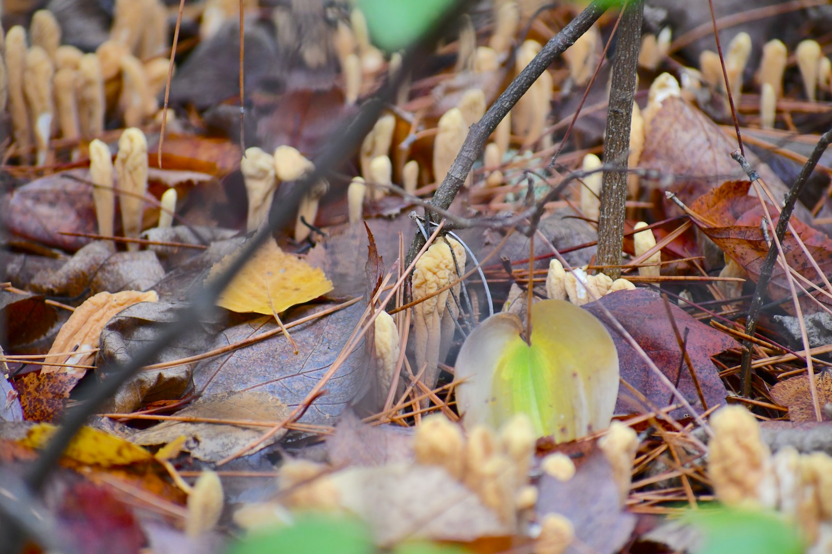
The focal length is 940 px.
Find the depth of the green seedling leaf at (541,371). (in millimetres)
approximately 318 mm
what is distance of the orange leaf fragment at (269,282) to the camera
(in millimetres)
approximately 401 mm
Is distance camera to the fallen leaf at (288,365) smaller than 650 mm?
yep
How far off is the club-shaped fungus at (430,307) from whoever took this picture? (in millimetres)
approximately 362 mm
What's the depth to the surface at (606,458)? (in millimetres)
approximately 273 mm
Which is at a greater distance from the camera, the yellow leaf at (90,447) or the surface at (408,413)?
the surface at (408,413)
Where along the depth axis is the surface at (130,338), counting from the camera? (in millimetres)
approximately 373 mm
